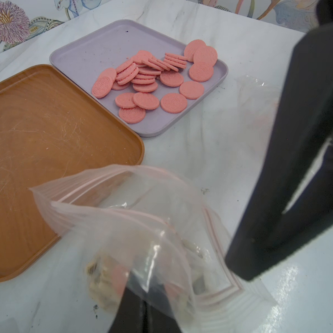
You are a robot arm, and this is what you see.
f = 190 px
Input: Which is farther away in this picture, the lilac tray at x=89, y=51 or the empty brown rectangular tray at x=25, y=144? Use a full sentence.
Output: Of the lilac tray at x=89, y=51 and the empty brown rectangular tray at x=25, y=144, the one sitting further away is the lilac tray.
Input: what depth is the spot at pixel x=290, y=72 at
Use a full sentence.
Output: From the lens, the spot at pixel x=290, y=72 is about 6.3 cm away.
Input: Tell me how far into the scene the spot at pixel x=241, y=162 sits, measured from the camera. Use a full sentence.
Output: Along the camera's viewing axis, the spot at pixel x=241, y=162 is 25.7 cm out.
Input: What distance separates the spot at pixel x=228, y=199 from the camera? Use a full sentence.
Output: Relative to the camera, the spot at pixel x=228, y=199 sits at a depth of 22.9 cm.
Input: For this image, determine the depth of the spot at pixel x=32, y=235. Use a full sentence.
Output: From the viewpoint of this photo, the spot at pixel x=32, y=235 is 19.1 cm away.
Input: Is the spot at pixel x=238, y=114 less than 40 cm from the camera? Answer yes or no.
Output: Yes.
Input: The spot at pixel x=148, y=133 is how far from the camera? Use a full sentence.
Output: The depth of the spot at pixel x=148, y=133 is 26.1 cm.
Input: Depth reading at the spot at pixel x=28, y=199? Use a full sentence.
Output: The spot at pixel x=28, y=199 appears at a camera distance of 21.1 cm.
